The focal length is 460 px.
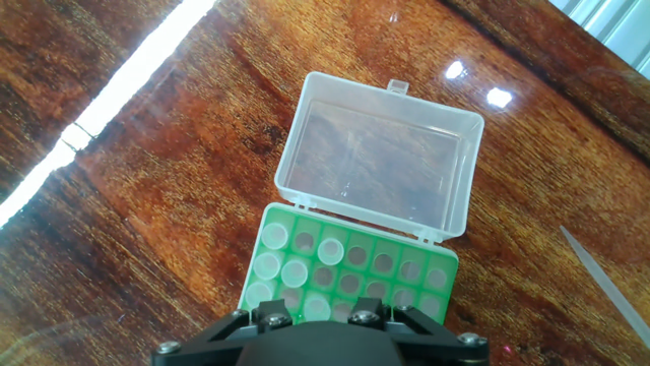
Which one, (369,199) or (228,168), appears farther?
(228,168)

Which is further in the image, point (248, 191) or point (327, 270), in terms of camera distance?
point (248, 191)

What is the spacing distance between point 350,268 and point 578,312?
25.4 cm

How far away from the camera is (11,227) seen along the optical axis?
0.421 m

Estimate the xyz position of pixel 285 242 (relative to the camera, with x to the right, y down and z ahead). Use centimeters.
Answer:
(-2.5, 3.8, 27.5)

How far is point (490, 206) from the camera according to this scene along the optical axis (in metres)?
0.415

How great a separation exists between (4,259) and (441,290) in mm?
390

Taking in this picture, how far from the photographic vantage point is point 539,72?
42.0cm

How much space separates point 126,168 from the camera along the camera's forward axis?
0.422 metres

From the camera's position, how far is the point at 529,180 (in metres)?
0.416

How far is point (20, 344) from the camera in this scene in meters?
0.416

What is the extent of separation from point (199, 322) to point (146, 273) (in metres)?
0.065

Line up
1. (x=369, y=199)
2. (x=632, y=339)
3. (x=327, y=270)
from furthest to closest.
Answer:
1. (x=632, y=339)
2. (x=369, y=199)
3. (x=327, y=270)

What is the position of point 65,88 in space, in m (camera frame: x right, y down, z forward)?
(-0.242, -0.083, 0.425)

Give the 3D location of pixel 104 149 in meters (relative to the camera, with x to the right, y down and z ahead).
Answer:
(-0.205, -0.026, 0.423)

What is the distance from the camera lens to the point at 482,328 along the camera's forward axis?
411 mm

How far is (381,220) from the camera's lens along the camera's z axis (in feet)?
0.962

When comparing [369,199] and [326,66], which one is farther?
[326,66]

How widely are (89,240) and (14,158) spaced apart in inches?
4.08

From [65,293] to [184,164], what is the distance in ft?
0.519

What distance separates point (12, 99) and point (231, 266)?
0.837ft

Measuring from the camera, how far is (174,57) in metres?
0.425

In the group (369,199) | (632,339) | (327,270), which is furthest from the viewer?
(632,339)
